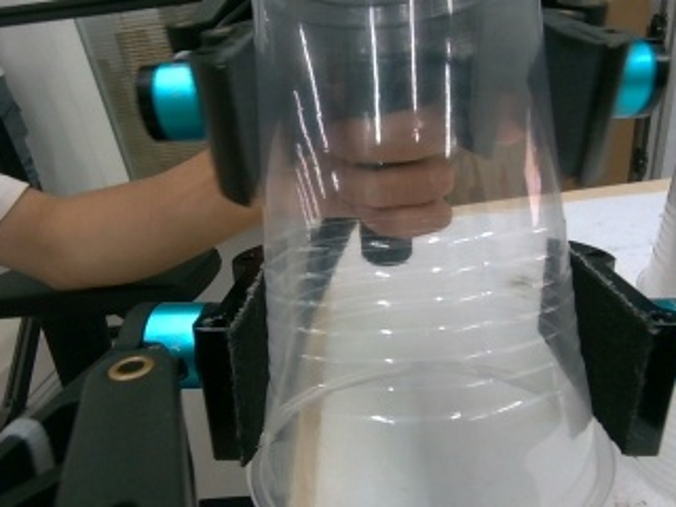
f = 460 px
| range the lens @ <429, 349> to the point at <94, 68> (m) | 2.9 |
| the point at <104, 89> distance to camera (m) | 2.5 |
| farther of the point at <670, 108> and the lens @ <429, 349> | point at <670, 108> |
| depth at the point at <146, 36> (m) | 2.4 |
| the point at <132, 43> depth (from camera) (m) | 2.4 |
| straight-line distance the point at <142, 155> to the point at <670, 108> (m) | 2.6 |
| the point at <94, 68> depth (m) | 2.5 |
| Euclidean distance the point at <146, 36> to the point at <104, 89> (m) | 0.4 |
